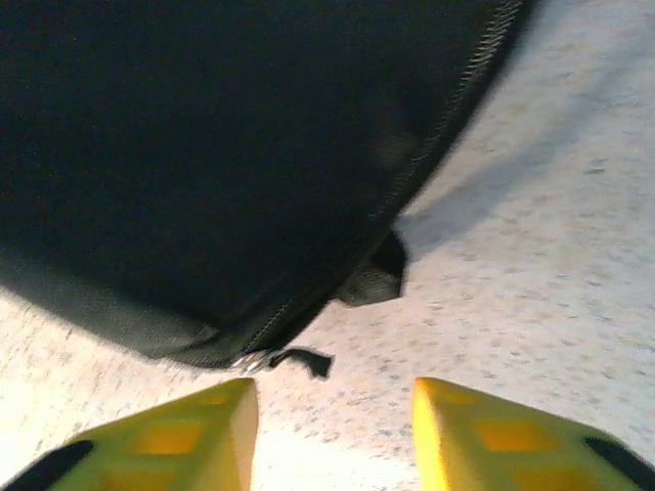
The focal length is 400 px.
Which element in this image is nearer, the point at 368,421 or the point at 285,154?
the point at 285,154

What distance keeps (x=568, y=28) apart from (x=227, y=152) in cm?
16.6

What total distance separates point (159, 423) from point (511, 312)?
158mm

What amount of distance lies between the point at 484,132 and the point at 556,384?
0.119 metres

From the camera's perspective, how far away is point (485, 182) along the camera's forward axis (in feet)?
0.602

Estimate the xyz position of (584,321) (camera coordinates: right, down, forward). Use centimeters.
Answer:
(11.5, 3.2, 17.8)

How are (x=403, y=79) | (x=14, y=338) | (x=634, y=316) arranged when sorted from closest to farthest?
(x=403, y=79) < (x=634, y=316) < (x=14, y=338)

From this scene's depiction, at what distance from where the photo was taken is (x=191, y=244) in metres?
0.128

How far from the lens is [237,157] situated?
126mm

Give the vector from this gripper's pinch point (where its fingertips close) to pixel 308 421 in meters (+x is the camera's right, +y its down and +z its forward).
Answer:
(-0.011, 0.048, 0.099)

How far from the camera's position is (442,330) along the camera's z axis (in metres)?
0.185

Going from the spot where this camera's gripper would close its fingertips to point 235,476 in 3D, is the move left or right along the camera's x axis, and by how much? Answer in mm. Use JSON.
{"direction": "left", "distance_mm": 19}

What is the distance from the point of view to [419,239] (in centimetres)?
18.7

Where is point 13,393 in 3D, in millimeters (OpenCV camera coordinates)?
(-168, 76, 211)

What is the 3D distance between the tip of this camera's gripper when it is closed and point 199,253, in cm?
6.5

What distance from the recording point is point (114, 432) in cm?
6.7

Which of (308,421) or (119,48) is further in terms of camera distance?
(308,421)

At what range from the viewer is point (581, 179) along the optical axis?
0.586 ft

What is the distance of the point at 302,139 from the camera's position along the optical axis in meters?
0.124

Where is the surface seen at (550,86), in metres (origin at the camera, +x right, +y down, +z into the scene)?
(0.101, -0.074, 0.181)

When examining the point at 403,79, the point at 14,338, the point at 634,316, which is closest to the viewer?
the point at 403,79

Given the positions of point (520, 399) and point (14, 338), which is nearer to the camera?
point (520, 399)

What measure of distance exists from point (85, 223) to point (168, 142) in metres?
0.039

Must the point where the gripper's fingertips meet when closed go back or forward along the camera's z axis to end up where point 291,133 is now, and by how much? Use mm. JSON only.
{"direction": "forward", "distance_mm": 31}

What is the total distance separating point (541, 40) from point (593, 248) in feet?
0.319

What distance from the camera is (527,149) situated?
181 millimetres

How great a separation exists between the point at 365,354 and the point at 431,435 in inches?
4.45
